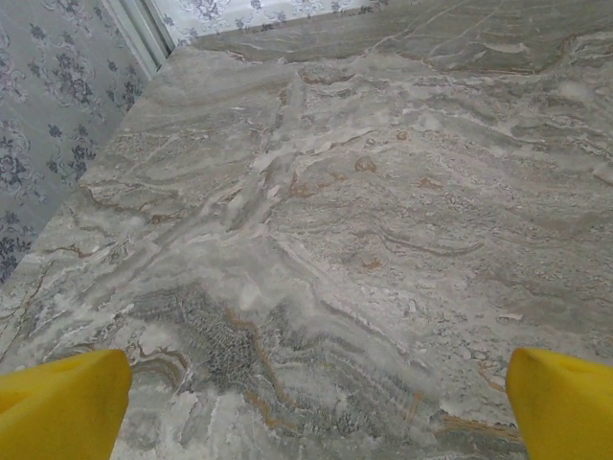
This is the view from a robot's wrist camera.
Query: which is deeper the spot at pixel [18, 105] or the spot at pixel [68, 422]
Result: the spot at pixel [18, 105]
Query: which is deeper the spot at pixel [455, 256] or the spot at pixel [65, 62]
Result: the spot at pixel [65, 62]
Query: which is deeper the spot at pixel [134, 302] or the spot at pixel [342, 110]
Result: the spot at pixel [342, 110]
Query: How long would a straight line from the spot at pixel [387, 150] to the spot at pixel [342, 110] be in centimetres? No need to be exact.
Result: 6 centimetres
